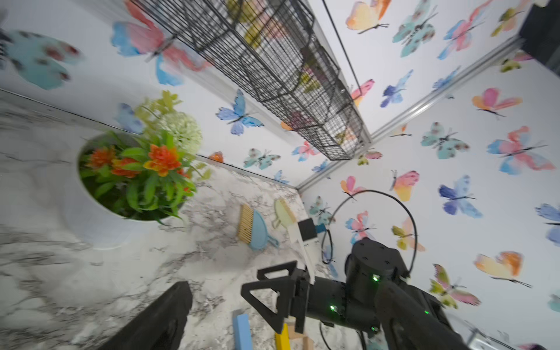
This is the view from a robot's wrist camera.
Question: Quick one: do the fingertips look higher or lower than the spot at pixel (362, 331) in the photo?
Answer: higher

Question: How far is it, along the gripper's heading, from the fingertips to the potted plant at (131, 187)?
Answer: 12.4 cm

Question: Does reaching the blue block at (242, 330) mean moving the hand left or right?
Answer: left

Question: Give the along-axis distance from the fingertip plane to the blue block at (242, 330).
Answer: 14.6 cm

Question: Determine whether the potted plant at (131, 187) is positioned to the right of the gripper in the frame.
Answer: no

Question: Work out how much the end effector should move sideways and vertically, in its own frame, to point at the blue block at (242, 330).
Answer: left 7.6 cm / down 31.5 cm

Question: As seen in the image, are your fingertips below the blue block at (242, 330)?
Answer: no

